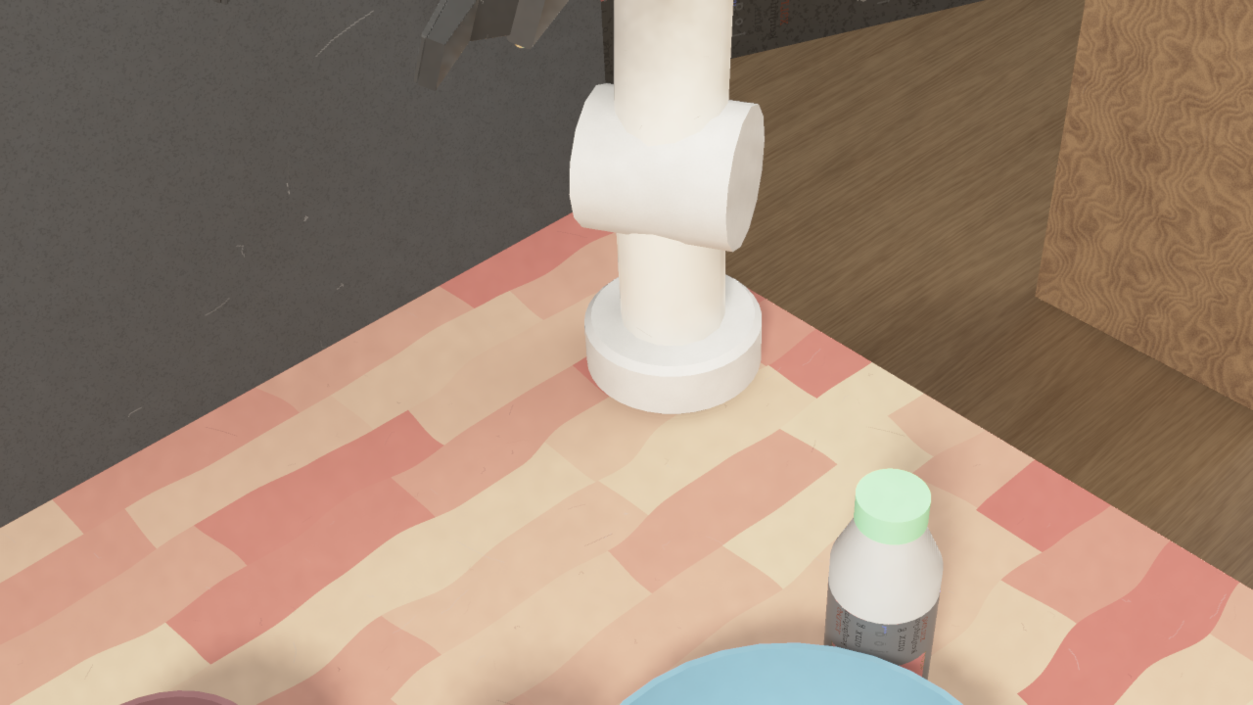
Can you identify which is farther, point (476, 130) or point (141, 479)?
point (476, 130)

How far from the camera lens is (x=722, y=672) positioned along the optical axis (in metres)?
0.64

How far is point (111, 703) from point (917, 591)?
1.223ft

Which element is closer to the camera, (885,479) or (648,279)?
(885,479)

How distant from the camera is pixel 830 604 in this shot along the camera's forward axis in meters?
0.65

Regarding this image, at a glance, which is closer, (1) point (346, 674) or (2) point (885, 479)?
(2) point (885, 479)

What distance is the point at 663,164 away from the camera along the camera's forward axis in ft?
2.47

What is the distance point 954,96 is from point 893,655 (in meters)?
2.38

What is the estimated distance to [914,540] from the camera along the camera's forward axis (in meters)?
0.61

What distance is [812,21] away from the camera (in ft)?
9.96

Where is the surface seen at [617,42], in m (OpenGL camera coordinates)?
(-0.005, 0.151, -0.744)

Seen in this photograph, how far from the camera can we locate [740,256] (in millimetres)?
2525

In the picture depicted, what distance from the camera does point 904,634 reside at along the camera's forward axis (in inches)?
24.88

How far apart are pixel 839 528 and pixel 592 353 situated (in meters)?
0.17

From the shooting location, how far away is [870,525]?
60.6cm

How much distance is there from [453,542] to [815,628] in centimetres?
18.8

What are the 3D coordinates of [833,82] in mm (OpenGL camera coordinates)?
(398, 518, -2934)
